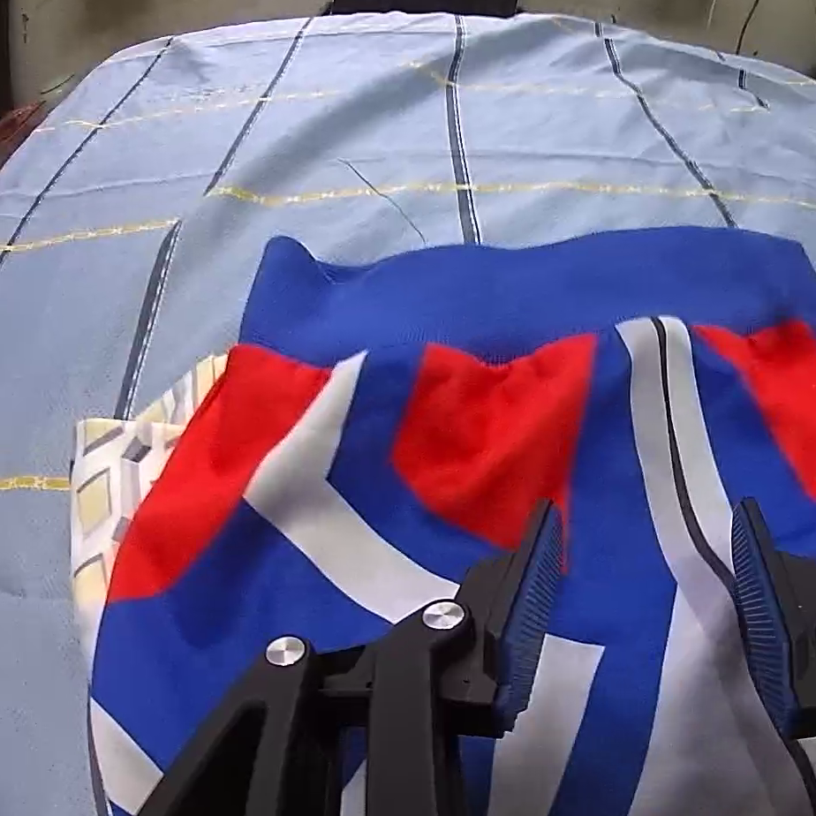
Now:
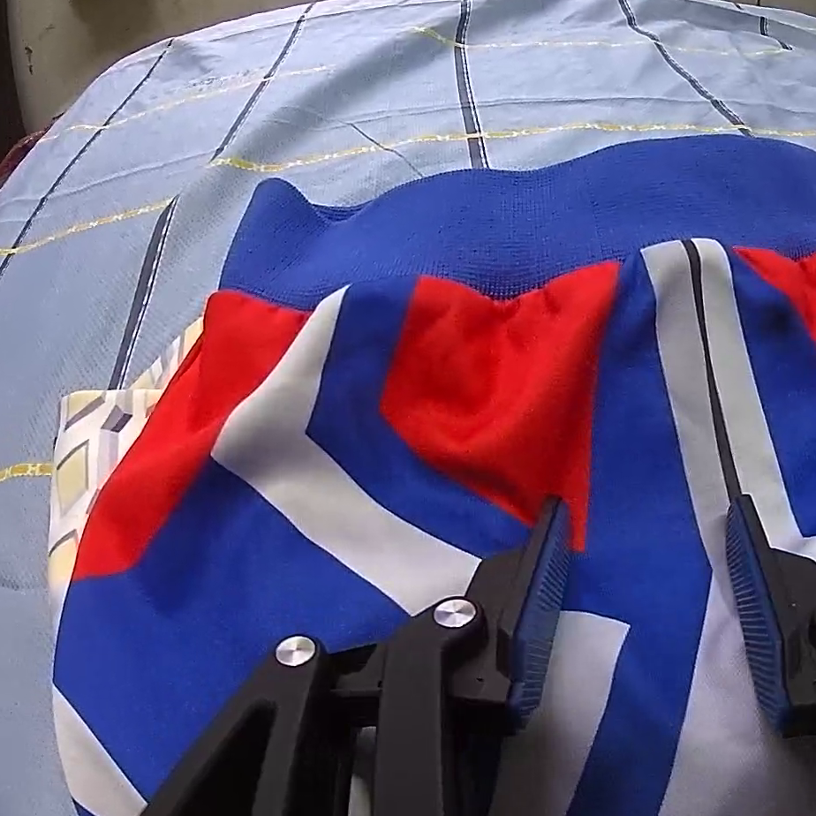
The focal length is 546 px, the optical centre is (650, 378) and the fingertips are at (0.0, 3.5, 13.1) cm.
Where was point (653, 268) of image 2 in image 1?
[626, 339]
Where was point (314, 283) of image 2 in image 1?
[329, 342]
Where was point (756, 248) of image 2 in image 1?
[712, 326]
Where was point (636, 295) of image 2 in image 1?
[611, 362]
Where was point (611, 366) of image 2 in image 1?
[589, 420]
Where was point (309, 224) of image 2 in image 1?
[318, 283]
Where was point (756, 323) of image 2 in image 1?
[710, 388]
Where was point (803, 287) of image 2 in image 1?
[751, 360]
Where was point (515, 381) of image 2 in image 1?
[507, 436]
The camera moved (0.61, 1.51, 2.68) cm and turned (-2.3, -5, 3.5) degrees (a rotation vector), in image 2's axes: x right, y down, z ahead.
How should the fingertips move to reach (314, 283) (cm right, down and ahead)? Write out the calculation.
Match in image 1: (329, 342)
Lens distortion: too large to triangulate
Depth ≈ 12.2 cm
Right of the camera ≈ -8.8 cm
Down from the camera ≈ -2.5 cm
From the fingertips = (right, down, depth) - fingertips = (-8.8, -2.5, 12.2) - (0.0, 3.5, 13.1) = (-8.8, -6.0, -0.9) cm
Would the fingertips close on that exact spot? no
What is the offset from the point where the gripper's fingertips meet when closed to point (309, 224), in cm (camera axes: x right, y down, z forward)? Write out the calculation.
Match in image 1: (318, 283)
Lens distortion: too large to triangulate
Depth ≈ 13.9 cm
Right of the camera ≈ -10.5 cm
Down from the camera ≈ -4.7 cm
From the fingertips = (right, down, depth) - fingertips = (-10.5, -4.7, 13.9) - (0.0, 3.5, 13.1) = (-10.5, -8.2, 0.8) cm
Would the fingertips close on that exact spot? no
